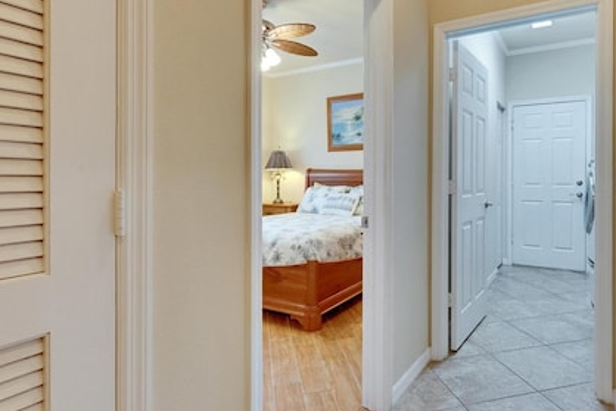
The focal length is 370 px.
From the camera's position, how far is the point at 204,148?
99 cm

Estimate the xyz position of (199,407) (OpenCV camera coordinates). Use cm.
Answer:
(-26, 51, 106)

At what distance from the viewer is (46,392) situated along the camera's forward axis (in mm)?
810

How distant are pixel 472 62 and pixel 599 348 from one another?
1976 millimetres

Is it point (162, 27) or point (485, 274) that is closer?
point (162, 27)

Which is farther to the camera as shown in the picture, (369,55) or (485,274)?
(485,274)

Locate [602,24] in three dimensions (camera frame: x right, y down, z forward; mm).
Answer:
(1547, -952, 1630)

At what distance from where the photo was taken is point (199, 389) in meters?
1.05

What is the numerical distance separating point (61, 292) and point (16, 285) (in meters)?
0.07

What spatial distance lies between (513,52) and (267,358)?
4.39 meters

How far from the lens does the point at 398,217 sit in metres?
1.90

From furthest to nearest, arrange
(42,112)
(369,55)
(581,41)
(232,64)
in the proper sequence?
(581,41) > (369,55) > (232,64) > (42,112)

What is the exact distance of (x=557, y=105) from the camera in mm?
3943

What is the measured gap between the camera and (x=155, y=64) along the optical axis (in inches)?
34.1

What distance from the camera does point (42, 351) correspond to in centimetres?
79

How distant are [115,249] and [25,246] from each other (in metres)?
0.15

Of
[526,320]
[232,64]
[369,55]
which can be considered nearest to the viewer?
[232,64]

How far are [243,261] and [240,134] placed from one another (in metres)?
0.36

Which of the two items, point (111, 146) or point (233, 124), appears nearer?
point (111, 146)

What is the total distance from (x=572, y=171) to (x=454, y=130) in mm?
2718

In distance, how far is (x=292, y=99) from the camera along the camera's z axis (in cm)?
562

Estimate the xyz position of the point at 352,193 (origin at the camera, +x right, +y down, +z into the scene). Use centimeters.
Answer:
(58, -16, 437)

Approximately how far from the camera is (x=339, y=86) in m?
5.16
